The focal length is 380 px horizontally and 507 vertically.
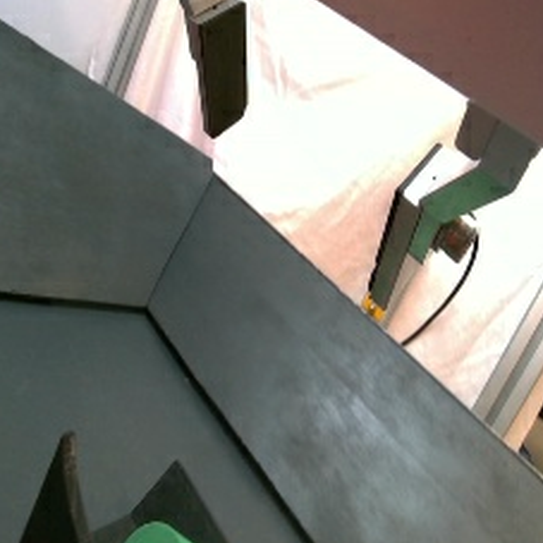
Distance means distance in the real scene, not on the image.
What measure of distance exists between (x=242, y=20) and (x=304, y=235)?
47.4cm

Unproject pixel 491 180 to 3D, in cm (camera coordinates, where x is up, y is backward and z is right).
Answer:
(1.6, -8.6, 5.1)

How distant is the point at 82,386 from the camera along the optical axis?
329mm

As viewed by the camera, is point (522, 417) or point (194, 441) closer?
point (194, 441)

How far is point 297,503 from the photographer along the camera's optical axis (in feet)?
1.176

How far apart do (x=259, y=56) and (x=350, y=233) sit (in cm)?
34.0

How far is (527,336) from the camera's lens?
0.439 m

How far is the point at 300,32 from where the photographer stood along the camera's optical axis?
683 mm

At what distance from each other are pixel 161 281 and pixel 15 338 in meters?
0.198

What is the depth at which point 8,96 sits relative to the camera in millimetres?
364

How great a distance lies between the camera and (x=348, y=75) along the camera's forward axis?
0.617m

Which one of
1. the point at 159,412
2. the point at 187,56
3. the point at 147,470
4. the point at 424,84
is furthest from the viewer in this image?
the point at 187,56

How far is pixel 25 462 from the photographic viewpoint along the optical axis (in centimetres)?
24.7

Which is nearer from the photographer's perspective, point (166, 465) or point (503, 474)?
point (166, 465)

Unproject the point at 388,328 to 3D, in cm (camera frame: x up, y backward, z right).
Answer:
(-6.4, -55.6, 17.4)

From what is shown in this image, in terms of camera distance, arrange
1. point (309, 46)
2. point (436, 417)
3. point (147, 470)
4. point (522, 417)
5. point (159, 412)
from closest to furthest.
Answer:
point (147, 470) → point (159, 412) → point (436, 417) → point (522, 417) → point (309, 46)

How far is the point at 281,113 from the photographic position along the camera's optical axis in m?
0.679

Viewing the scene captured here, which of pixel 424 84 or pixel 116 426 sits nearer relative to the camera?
pixel 116 426

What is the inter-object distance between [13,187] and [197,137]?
48.5 cm

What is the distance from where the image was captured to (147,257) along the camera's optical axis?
19.32 inches

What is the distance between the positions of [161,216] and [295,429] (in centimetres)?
28.3

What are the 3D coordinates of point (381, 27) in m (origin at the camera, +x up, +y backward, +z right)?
(0.037, -0.075, 0.022)

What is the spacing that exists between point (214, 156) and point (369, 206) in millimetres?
344
